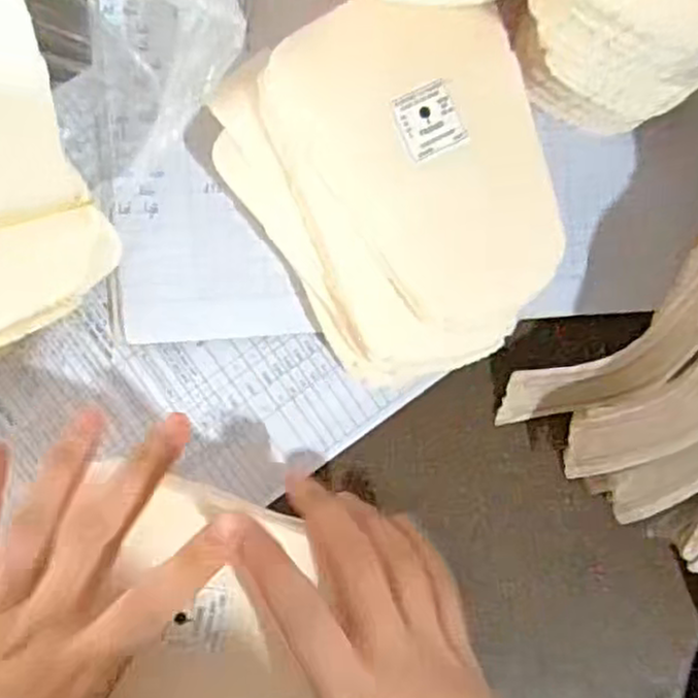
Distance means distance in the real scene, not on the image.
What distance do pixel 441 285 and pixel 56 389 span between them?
0.586 ft

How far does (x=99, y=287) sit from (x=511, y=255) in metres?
0.184

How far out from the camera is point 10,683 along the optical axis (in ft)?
0.799

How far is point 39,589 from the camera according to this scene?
260mm

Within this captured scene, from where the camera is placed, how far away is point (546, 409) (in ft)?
1.254

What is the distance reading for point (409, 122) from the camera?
329 millimetres

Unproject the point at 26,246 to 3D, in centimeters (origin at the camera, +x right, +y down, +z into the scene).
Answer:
(-13.5, -4.3, 31.6)

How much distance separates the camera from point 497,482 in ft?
1.275

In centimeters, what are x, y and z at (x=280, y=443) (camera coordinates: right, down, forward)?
(-3.2, 4.5, 36.1)

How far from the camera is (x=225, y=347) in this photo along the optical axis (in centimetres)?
35.6

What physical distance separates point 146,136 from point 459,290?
0.509ft

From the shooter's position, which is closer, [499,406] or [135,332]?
[135,332]

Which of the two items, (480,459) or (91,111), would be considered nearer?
(91,111)

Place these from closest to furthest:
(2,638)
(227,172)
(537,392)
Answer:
(2,638), (227,172), (537,392)

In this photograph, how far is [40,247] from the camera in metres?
0.319

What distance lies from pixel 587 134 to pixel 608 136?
0.011 meters

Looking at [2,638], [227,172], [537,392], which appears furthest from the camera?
[537,392]

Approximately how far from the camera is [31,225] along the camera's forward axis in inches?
12.47

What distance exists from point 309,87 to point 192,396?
14.4 cm

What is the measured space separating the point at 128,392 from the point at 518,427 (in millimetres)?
189

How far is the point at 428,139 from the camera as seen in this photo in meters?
0.331

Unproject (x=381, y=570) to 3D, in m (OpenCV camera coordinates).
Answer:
(0.013, 0.090, 0.310)

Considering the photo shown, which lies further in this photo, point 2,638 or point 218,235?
point 218,235
